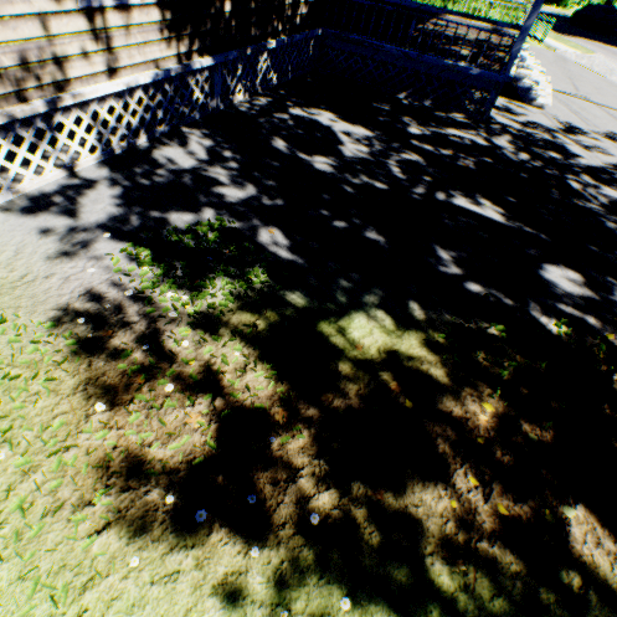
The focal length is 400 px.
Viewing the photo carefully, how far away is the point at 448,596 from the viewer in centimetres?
278

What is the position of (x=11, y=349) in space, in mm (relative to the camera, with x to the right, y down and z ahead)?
(-2619, 358, 3347)

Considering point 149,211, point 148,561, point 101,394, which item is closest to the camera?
point 148,561

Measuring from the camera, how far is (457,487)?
3.32 meters

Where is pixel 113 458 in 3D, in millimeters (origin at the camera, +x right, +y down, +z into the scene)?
(-1442, 1100, 2884)

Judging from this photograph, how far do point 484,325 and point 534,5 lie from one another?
8.41m

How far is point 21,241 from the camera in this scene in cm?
428

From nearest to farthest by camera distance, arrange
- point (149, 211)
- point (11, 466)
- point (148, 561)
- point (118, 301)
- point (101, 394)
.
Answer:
point (148, 561) → point (11, 466) → point (101, 394) → point (118, 301) → point (149, 211)

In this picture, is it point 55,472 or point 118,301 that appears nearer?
point 55,472

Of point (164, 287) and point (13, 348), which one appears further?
point (164, 287)

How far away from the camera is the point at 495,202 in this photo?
23.4 ft

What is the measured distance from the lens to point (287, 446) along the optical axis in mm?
3260

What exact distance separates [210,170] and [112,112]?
2730 millimetres

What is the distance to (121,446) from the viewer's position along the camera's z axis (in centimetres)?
299

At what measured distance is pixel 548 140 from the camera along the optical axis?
1020 cm

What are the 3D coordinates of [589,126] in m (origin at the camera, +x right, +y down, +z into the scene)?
(8.08, -5.32, 11.85)

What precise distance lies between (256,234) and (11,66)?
3.28 meters

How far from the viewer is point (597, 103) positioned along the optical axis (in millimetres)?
14160

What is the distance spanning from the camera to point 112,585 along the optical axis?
7.94 ft

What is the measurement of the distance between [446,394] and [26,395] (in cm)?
369

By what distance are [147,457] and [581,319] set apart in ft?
17.0

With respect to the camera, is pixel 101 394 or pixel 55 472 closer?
pixel 55 472

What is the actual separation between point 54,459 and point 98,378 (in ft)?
2.35
